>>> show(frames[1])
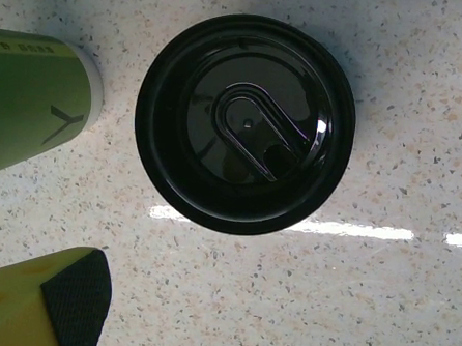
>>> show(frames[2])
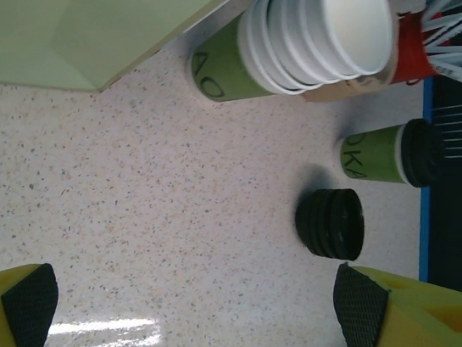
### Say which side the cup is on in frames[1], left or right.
left

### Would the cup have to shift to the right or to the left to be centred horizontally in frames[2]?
left

